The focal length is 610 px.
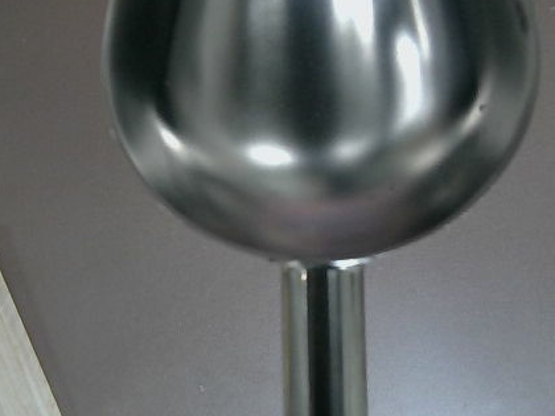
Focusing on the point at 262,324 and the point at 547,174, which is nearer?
the point at 547,174

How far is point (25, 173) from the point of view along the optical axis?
0.306m

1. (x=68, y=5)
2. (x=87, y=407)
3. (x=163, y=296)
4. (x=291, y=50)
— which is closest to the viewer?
(x=291, y=50)

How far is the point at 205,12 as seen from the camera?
103mm

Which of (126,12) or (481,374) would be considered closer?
(126,12)

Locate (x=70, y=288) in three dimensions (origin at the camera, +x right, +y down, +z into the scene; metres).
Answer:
(-0.117, 0.045, 0.342)

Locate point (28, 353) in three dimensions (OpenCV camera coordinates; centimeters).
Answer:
(-14.6, 8.5, 35.3)

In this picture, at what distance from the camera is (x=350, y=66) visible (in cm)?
10.0

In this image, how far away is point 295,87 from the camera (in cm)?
10.0

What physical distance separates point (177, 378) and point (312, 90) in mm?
316

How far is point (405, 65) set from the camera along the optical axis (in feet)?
0.336

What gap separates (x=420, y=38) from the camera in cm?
10.3

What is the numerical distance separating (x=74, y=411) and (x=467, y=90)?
0.360m

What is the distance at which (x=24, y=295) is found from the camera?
34.3 centimetres

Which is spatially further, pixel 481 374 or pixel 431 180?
pixel 481 374

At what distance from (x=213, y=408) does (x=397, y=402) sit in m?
0.122

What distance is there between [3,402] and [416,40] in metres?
0.348

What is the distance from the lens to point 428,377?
39.6 cm

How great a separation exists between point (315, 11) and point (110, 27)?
0.144 ft

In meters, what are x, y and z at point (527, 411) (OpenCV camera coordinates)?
(0.173, 0.141, 0.419)

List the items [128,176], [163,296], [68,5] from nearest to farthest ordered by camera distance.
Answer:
[68,5] < [128,176] < [163,296]

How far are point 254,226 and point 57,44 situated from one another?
20.7 centimetres

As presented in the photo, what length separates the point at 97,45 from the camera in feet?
0.909
